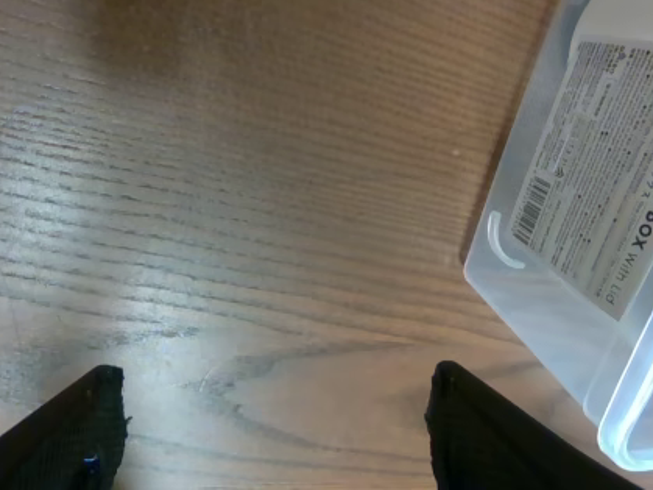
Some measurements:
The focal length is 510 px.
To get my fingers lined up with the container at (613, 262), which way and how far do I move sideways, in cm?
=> 9.8 right
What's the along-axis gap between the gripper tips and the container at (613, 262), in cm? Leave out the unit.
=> 5.2
